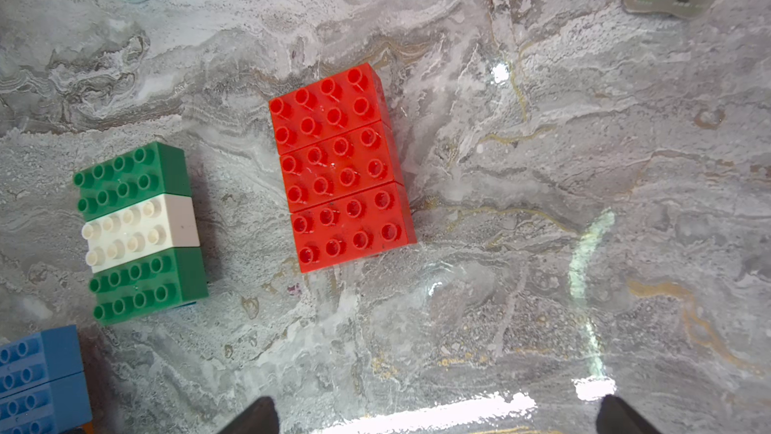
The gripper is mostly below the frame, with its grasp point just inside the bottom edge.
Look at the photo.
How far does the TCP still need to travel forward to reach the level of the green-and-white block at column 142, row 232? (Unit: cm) 12 cm
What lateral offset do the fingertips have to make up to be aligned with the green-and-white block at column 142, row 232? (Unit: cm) 18 cm to the left
